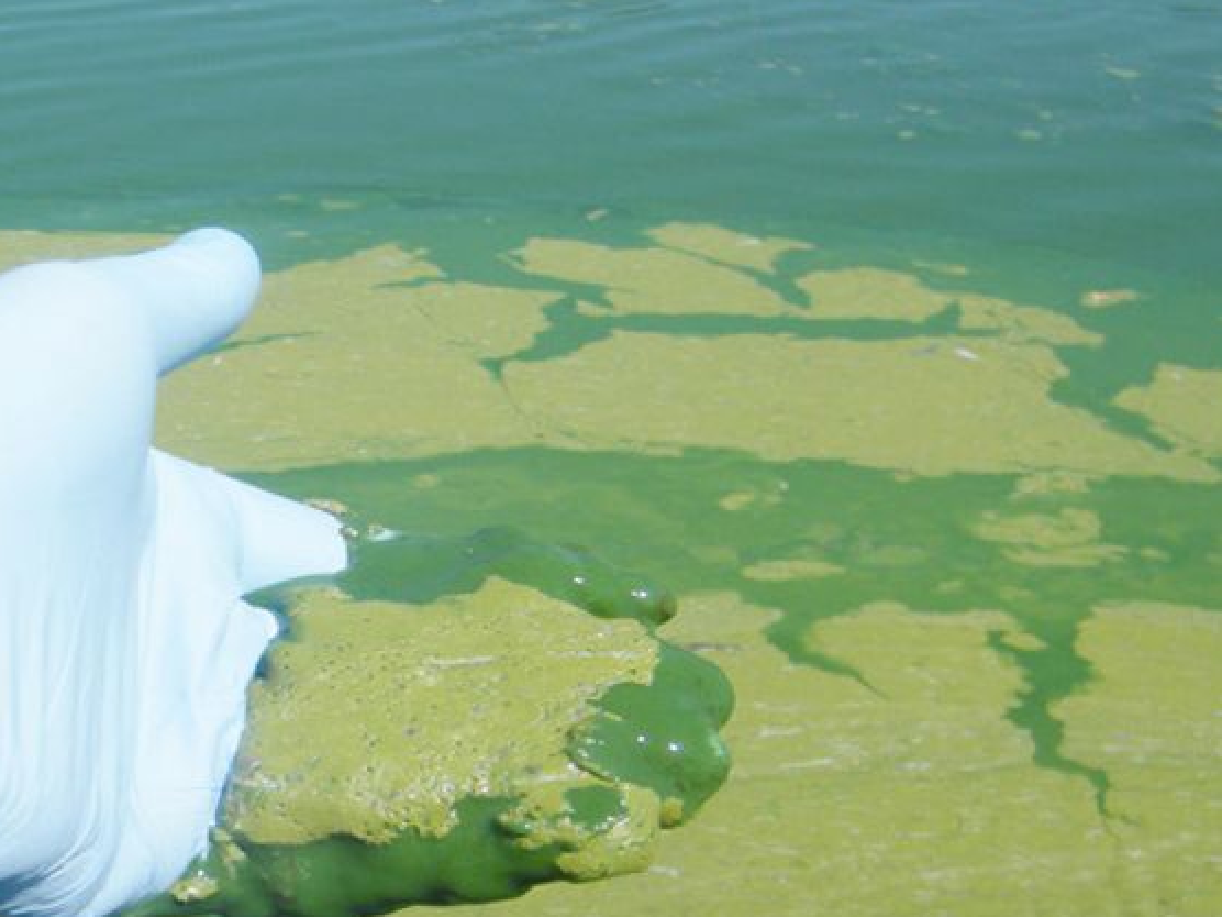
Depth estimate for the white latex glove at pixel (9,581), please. That's 40.2 centimeters.
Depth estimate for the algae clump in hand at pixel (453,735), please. That's 50.5 centimeters.
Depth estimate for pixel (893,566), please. That's 63.7 centimeters.
